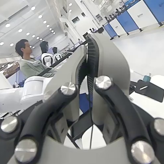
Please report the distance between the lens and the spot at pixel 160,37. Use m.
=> 3.975
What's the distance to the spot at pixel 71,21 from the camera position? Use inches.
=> 243.2
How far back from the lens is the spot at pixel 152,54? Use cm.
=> 344.7
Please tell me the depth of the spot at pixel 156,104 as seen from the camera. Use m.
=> 0.794
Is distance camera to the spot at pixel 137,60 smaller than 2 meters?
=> no
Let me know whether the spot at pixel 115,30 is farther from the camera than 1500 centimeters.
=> no
